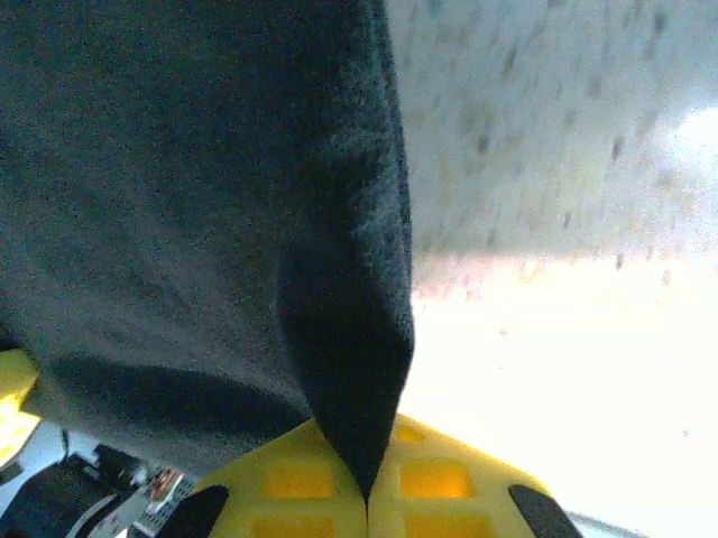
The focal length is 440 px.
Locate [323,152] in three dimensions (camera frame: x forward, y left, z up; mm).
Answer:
(77, 6, 21)

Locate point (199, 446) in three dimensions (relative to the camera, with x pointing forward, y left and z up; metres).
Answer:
(0.157, 0.058, -0.062)

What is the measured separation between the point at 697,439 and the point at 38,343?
0.756 feet

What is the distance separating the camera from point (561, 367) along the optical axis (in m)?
0.12

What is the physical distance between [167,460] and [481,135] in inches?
6.57

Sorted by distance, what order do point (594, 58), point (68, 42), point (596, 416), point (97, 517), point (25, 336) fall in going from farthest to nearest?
point (97, 517)
point (25, 336)
point (596, 416)
point (68, 42)
point (594, 58)

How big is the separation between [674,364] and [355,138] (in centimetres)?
8.6

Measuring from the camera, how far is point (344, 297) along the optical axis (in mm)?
85

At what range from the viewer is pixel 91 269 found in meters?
0.14

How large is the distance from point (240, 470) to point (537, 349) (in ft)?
0.27

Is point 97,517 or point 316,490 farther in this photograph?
point 97,517

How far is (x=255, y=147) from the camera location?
8.5cm

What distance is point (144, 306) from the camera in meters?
0.13

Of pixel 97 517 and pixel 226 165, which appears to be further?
pixel 97 517

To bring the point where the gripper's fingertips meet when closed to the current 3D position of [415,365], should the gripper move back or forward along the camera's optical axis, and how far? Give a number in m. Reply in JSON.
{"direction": "forward", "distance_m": 0.058}

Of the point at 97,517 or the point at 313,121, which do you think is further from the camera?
the point at 97,517

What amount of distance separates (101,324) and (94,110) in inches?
3.24

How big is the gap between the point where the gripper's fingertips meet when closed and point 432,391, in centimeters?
7.1

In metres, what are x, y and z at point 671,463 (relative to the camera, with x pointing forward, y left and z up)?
(0.124, -0.089, -0.054)

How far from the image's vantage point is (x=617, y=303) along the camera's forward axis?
0.09m

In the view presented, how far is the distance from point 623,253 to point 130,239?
118 millimetres

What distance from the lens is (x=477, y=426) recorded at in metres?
0.16

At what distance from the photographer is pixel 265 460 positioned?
70 millimetres

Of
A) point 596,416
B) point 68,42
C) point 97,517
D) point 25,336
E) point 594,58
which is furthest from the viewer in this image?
point 97,517

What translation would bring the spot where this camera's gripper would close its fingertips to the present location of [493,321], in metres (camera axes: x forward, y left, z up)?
(0.022, -0.033, 0.022)

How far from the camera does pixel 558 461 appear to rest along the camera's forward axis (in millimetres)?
153

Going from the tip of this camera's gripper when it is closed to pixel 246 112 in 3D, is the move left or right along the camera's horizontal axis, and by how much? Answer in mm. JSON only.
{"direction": "left", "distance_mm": 23}
